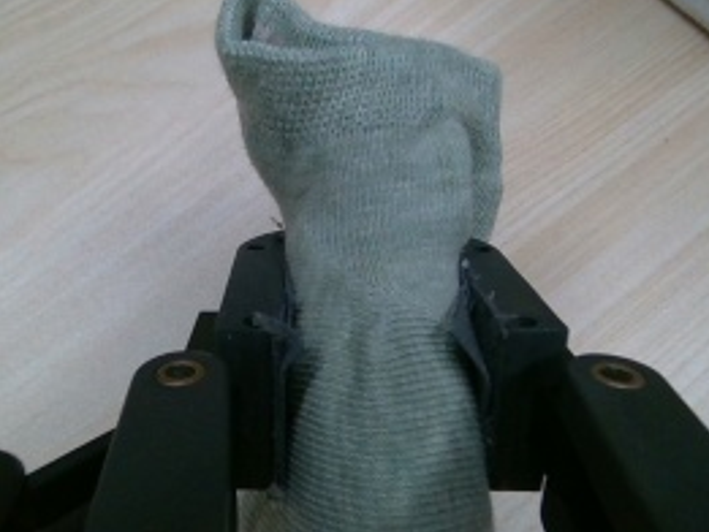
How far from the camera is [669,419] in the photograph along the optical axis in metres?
0.07

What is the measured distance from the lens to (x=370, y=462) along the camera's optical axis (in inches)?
3.17

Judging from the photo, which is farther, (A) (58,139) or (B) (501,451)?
(A) (58,139)

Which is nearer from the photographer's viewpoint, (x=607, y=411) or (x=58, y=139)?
(x=607, y=411)

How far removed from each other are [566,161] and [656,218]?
0.03m

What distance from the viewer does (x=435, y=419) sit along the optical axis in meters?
0.08

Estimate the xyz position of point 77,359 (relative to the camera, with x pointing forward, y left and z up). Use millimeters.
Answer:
(152, 73, -25)

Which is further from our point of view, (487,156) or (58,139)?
(58,139)

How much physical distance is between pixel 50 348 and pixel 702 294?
0.590 feet

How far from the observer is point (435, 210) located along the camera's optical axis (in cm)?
9.8

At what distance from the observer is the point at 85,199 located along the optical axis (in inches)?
6.49

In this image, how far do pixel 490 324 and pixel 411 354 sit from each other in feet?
0.04

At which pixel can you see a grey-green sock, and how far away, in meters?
[368,199], 0.095 meters

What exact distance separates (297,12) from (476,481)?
75 mm

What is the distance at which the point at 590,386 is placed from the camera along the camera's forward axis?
7.1 cm

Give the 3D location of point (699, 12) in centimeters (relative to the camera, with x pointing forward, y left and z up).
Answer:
(19.6, -11.1, 8.2)

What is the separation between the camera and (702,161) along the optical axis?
0.18 m

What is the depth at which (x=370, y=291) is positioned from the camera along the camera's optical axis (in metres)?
0.09
